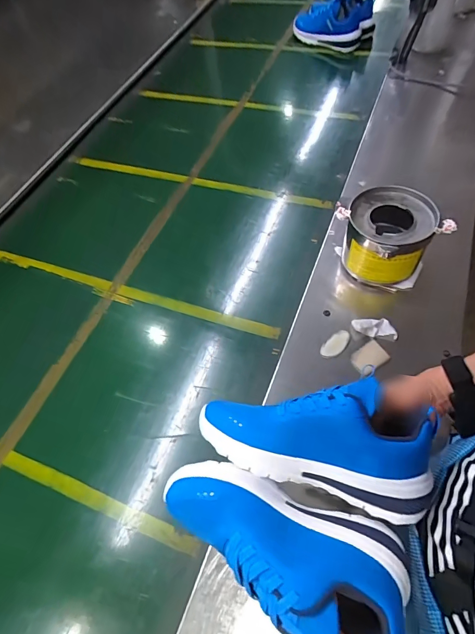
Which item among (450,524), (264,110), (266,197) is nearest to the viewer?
(450,524)

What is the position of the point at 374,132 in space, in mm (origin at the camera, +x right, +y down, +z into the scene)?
(460, -616, 1206)

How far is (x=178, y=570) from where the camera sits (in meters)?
0.485

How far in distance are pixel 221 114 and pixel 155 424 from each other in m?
0.979

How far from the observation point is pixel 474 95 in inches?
40.37

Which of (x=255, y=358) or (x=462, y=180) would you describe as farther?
(x=462, y=180)

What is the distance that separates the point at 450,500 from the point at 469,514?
0.102 feet

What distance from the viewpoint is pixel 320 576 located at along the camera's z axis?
1.023 feet

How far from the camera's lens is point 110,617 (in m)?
0.465

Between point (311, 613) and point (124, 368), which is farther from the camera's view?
point (124, 368)

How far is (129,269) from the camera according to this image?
2.507ft

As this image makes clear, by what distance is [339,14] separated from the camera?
3.774 ft

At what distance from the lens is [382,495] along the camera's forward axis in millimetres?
358

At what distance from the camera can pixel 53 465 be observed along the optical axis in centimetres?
57.1

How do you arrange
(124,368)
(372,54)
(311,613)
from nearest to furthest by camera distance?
(311,613), (124,368), (372,54)

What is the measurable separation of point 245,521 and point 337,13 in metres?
1.436

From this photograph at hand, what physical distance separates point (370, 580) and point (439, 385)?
8.13 inches

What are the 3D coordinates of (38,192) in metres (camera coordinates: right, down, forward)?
(-0.511, -0.319, 0.923)

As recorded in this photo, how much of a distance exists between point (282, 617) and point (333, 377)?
0.343 metres

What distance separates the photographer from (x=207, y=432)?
398 mm

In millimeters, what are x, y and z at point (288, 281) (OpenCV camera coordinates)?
(102, -70, 713)

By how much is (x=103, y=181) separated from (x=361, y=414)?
857mm

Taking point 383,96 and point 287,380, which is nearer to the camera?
point 287,380
